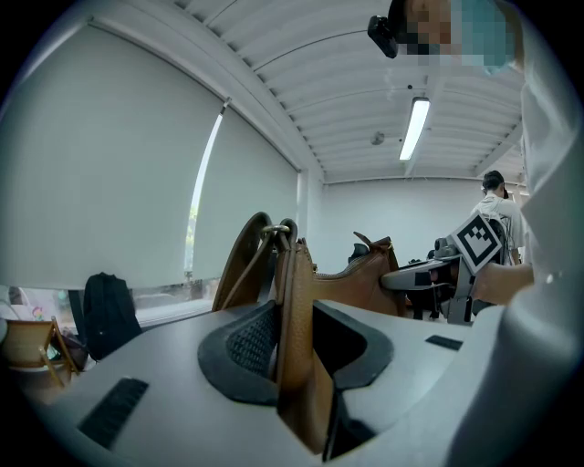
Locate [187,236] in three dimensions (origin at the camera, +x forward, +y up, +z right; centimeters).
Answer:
(92.5, -4.7, -84.5)

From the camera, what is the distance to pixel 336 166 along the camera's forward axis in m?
3.179

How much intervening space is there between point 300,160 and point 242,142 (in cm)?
138.5

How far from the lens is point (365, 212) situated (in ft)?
10.379

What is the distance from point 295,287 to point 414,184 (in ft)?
13.633

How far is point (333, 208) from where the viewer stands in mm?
3520

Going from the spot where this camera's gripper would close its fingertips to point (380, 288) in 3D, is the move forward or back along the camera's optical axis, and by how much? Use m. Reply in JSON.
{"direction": "forward", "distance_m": 0.071}

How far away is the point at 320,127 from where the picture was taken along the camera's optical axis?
1.985 meters

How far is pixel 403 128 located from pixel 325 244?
9.742ft

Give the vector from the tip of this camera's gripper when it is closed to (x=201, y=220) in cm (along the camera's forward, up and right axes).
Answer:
(90.6, 14.1, -78.5)

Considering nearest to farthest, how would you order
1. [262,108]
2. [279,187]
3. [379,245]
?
1. [379,245]
2. [262,108]
3. [279,187]

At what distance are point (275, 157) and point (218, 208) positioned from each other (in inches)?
53.43

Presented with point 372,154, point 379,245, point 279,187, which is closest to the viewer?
point 379,245

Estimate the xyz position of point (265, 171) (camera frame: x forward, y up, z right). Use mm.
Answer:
(1832, 848, -405)

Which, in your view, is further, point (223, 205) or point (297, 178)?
point (297, 178)

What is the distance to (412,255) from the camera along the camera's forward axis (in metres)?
2.571

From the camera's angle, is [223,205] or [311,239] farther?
[311,239]

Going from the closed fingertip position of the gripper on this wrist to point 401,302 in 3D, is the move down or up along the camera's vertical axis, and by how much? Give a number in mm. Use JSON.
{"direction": "down", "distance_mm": 62}

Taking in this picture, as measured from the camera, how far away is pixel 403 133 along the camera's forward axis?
172.9 cm

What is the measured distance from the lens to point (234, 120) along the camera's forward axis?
1.266 m

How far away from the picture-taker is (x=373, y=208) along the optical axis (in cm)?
309.2

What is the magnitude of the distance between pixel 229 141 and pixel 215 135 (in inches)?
7.08

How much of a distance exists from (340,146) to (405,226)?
233.5cm

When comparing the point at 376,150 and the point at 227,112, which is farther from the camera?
the point at 376,150

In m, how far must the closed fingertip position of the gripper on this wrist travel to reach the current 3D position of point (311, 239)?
2.720

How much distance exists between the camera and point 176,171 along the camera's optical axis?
0.811 meters

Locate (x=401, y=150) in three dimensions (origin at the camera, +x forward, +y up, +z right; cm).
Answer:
(172.0, 132.3, 173.6)
